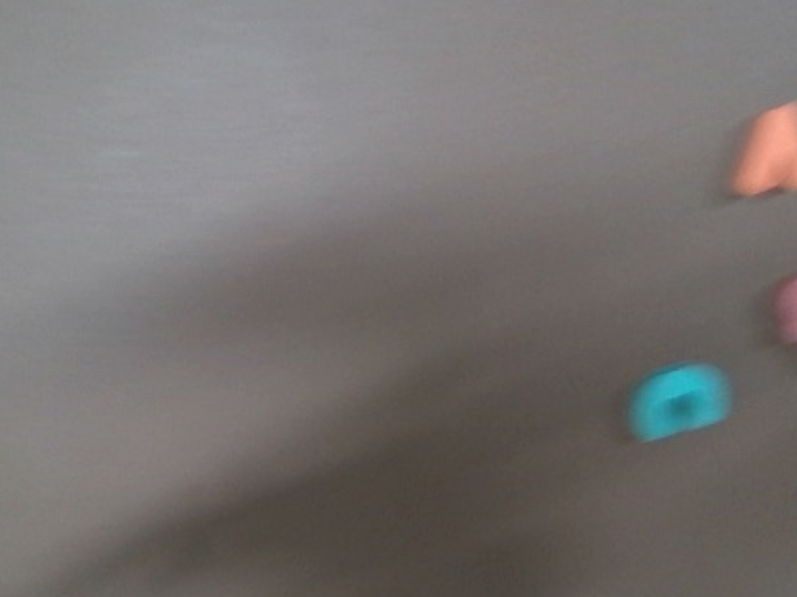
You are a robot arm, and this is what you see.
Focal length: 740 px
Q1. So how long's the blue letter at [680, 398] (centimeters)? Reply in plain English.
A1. Roughly 3.3 centimeters at its longest.

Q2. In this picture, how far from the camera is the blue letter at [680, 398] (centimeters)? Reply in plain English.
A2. 23.3 centimeters, roughly.

